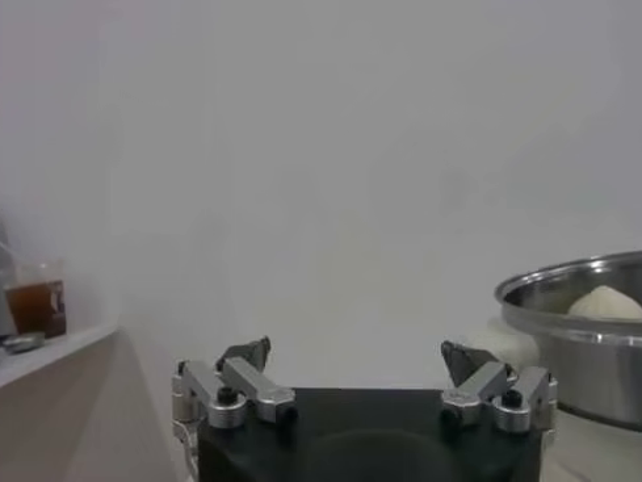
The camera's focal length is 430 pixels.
* **the spot at pixel 387,192 z-depth:** 0.71 m
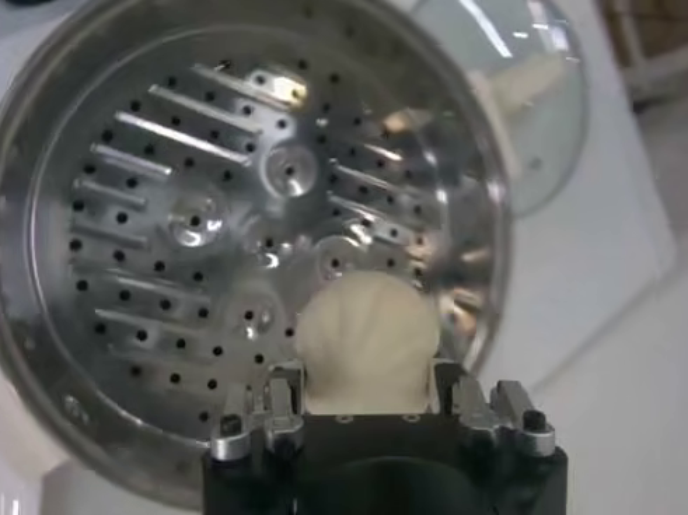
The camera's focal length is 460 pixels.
* **the spot at pixel 409,468 z-depth:** 0.13 m
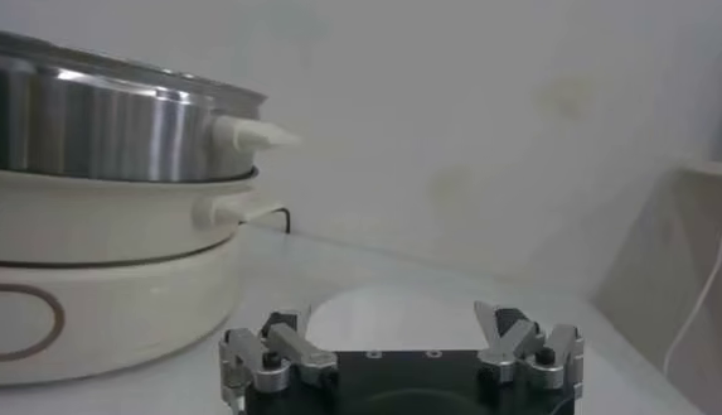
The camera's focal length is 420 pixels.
* **the spot at pixel 164,135 z-depth:** 0.28 m
